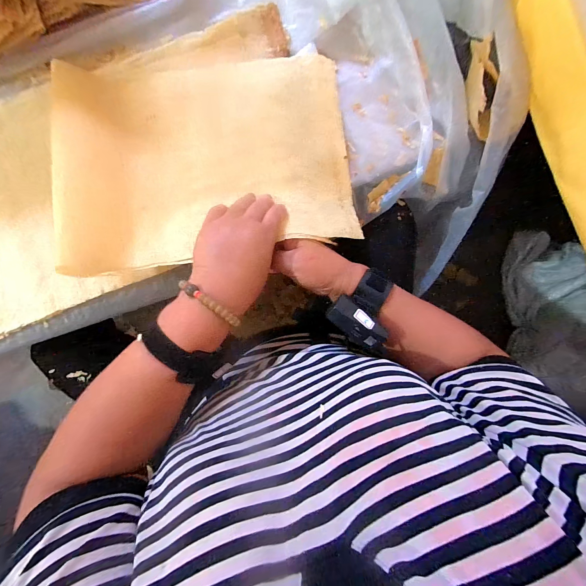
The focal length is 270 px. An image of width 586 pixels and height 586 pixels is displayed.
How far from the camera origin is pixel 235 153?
0.369 metres

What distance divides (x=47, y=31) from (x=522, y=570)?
0.670 metres

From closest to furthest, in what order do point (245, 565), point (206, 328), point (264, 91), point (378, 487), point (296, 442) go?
point (245, 565), point (378, 487), point (296, 442), point (206, 328), point (264, 91)

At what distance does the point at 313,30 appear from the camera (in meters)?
0.365

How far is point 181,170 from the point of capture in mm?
360

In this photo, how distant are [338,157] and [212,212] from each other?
19.1 centimetres

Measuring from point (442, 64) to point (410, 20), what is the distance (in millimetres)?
74

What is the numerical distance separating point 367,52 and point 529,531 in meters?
0.521

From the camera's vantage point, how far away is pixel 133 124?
0.349 meters

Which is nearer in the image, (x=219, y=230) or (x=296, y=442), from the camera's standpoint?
(x=296, y=442)

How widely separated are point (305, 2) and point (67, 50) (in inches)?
12.40

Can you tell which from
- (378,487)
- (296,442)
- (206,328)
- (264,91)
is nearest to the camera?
(378,487)

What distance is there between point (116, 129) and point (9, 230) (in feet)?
0.631

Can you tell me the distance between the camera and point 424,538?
146mm

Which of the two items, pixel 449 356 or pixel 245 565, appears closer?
pixel 245 565

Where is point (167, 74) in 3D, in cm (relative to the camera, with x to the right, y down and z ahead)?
(-16.7, -29.1, 36.3)

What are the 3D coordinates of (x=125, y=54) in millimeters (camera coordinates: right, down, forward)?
(-221, -314, 360)

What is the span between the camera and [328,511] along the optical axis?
166mm

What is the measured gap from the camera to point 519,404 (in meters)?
0.242

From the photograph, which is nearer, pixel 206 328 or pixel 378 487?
pixel 378 487

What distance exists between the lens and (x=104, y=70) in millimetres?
348

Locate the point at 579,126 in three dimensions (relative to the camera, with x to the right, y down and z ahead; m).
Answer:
(0.315, -0.183, 0.302)

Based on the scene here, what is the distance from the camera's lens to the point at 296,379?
0.297 m
